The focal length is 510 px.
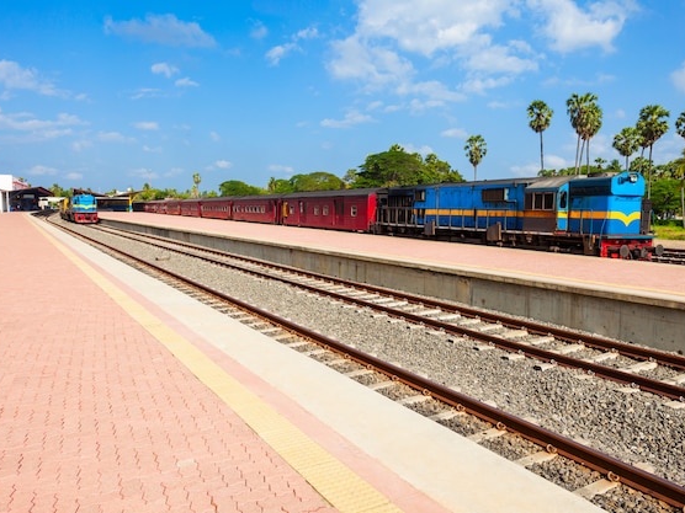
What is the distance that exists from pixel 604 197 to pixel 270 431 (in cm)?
1821

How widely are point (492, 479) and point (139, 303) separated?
33.2ft

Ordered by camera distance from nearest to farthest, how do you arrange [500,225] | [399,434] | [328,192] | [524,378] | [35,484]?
[35,484] → [399,434] → [524,378] → [500,225] → [328,192]

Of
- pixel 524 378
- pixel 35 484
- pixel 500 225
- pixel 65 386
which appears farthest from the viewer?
pixel 500 225

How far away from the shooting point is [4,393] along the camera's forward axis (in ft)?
20.5

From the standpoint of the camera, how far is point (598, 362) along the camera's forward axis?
855 cm

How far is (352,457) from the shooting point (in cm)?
471

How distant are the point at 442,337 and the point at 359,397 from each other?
4064 millimetres

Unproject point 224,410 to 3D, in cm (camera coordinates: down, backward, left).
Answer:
(172, -571, 132)

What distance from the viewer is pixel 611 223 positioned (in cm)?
1906

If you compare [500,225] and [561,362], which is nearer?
[561,362]

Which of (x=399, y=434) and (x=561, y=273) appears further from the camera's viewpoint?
(x=561, y=273)

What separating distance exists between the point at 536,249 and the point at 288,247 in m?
10.9

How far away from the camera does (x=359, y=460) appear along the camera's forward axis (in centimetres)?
463

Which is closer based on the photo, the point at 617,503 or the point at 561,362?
the point at 617,503

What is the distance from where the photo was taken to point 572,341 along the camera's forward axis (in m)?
9.77

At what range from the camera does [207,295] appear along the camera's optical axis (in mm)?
14150

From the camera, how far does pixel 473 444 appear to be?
5.05m

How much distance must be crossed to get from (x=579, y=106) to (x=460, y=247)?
51653mm

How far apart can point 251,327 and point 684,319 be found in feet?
27.7

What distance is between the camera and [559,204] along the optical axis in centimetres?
2053

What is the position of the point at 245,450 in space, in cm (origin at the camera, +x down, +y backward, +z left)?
(181, -475, 90)

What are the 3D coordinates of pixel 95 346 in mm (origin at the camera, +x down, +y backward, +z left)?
(1477, -8412, 4056)
